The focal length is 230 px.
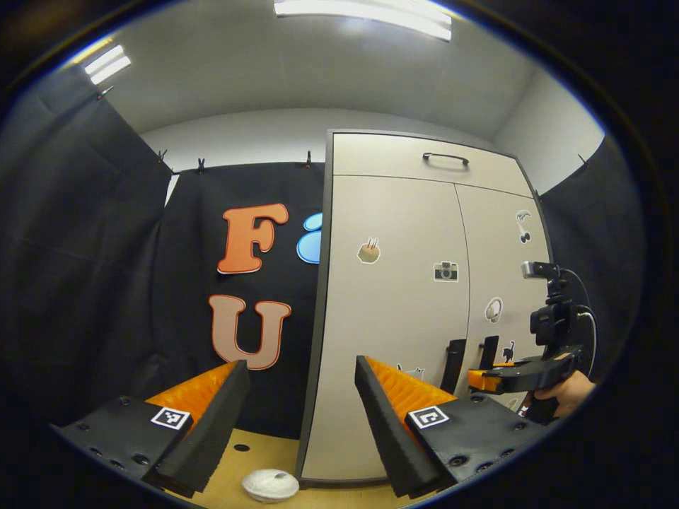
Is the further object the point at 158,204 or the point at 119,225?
the point at 158,204

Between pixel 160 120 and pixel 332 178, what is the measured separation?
272.2 cm

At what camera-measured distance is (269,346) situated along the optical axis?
72.1cm

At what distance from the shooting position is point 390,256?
377 mm

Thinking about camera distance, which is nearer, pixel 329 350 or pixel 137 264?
pixel 329 350

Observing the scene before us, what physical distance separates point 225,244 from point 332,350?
693 mm

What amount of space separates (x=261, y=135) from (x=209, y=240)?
137.3 centimetres

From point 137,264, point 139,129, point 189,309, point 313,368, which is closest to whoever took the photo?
point 313,368

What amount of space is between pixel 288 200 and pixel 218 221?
31.7cm

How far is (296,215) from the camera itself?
872 mm

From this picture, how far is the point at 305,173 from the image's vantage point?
3.121ft

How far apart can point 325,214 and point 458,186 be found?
0.974ft

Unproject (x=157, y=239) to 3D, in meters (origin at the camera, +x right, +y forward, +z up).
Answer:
(-0.737, 0.704, 0.076)

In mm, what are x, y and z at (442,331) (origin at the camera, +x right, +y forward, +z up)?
(180, 337, -145)

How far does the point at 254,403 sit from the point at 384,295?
740 mm

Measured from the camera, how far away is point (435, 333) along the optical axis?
337 millimetres

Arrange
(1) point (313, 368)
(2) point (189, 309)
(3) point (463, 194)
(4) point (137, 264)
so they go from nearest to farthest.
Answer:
1. (1) point (313, 368)
2. (3) point (463, 194)
3. (4) point (137, 264)
4. (2) point (189, 309)

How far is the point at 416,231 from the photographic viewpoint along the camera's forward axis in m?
0.39

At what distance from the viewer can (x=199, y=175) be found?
0.90 m

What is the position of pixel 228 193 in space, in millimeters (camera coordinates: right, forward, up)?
(-485, 884, 316)

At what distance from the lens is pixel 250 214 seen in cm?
85.8

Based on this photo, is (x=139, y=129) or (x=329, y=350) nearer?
(x=329, y=350)

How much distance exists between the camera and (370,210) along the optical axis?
40.4cm
